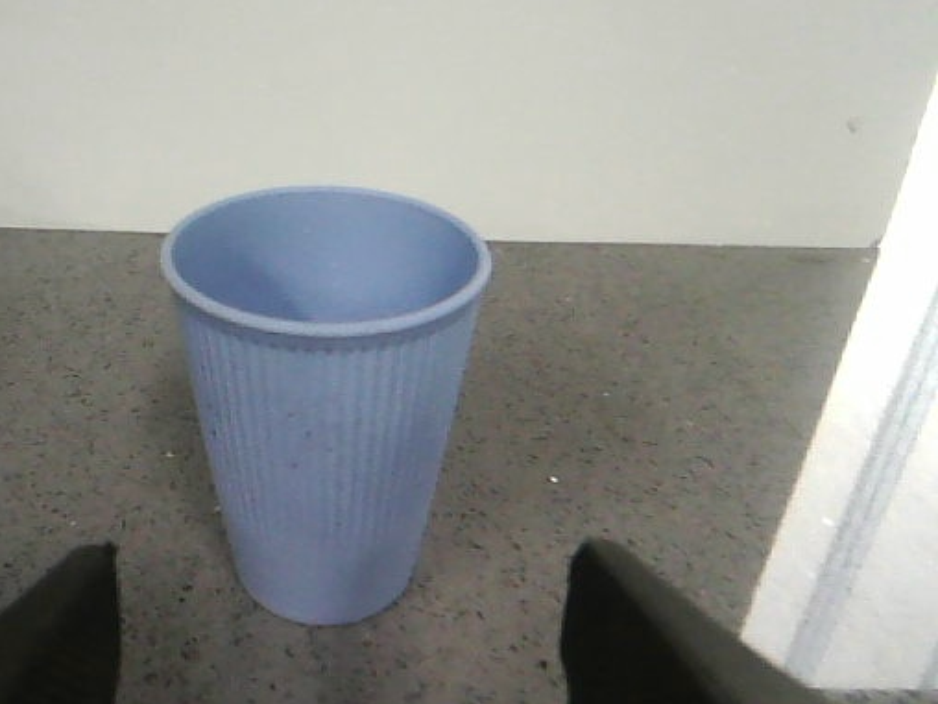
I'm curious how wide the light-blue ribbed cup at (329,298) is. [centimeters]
I'd say 6.9 centimeters.

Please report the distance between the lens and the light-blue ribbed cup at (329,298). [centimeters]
Its depth is about 25.3 centimeters.

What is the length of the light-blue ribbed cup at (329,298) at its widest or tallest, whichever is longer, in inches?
Roughly 4.7 inches at its longest.

